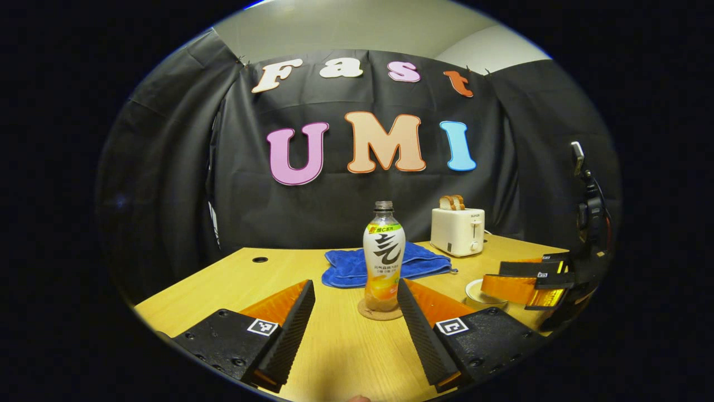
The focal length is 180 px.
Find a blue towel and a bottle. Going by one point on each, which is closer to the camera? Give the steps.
Blue towel: pixel (422, 264), depth ≈ 40.3 cm
Bottle: pixel (382, 239), depth ≈ 23.6 cm
Depths: 23.6 < 40.3
Closer to the camera: bottle
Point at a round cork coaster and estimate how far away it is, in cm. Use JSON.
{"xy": [380, 316], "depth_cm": 23.5}
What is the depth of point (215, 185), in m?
0.600
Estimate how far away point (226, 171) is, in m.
0.616
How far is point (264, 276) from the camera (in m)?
0.384
